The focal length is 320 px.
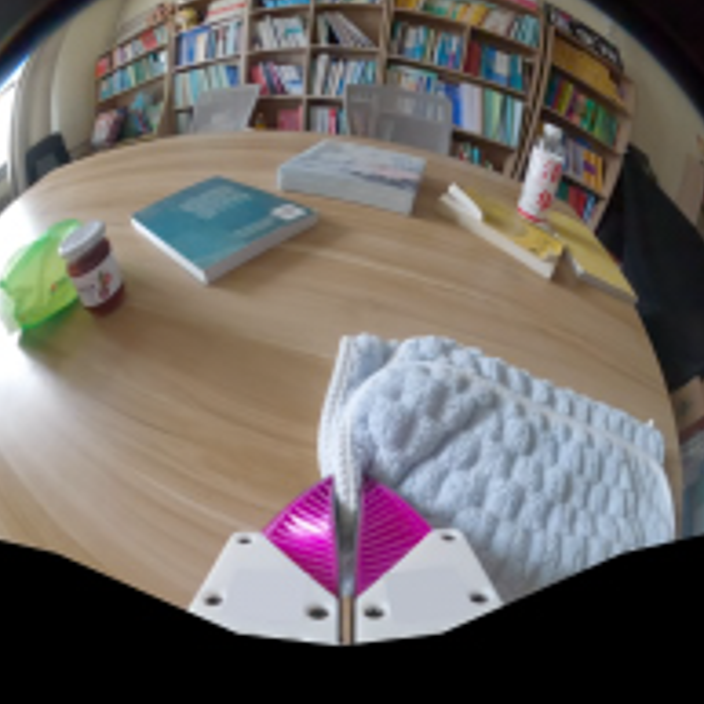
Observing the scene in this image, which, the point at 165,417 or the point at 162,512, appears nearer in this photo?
the point at 162,512

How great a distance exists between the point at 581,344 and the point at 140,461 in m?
0.462

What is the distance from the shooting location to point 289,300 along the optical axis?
11.77 inches

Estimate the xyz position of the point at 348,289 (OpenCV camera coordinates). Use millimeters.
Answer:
(-3, -63, 318)

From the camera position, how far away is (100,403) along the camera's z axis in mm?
204

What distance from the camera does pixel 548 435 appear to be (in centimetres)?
19.5

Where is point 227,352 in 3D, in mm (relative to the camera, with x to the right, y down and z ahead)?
(-103, 0, 253)

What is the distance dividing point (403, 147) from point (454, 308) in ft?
2.169

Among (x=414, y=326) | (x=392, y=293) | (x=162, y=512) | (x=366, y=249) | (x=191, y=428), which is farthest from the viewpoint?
(x=366, y=249)

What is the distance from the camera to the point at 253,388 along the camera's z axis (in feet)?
0.770

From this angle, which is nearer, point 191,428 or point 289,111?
point 191,428

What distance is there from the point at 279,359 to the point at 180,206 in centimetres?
31.7

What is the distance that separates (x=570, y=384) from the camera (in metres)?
0.273

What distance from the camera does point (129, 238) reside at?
14.18 inches

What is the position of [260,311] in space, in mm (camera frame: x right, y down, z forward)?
(-84, -37, 286)

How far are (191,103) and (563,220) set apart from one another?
2.245 metres

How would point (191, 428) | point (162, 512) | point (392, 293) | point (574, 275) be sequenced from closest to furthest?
1. point (162, 512)
2. point (191, 428)
3. point (392, 293)
4. point (574, 275)

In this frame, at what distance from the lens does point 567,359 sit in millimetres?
295

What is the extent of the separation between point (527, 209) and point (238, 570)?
2.025 feet

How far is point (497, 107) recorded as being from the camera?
1.142m

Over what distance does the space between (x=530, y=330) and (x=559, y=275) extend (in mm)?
184

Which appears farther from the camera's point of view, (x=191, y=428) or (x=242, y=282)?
(x=242, y=282)

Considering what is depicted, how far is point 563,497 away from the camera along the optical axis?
0.162 metres
